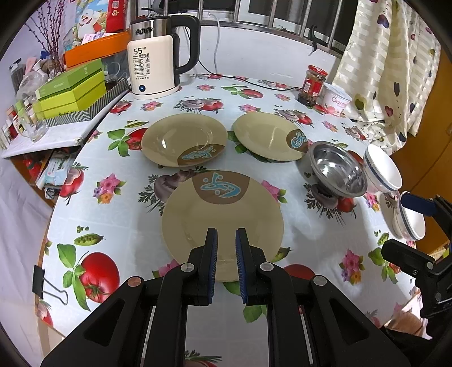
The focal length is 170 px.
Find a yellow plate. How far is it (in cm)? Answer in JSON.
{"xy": [228, 201], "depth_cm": 23.3}
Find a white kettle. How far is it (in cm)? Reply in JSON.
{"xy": [152, 48], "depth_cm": 28.7}
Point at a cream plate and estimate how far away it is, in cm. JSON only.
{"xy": [269, 135], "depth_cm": 32.7}
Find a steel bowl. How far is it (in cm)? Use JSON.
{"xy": [339, 172], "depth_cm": 29.5}
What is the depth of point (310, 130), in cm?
37.6
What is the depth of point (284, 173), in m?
0.277
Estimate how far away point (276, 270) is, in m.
0.076
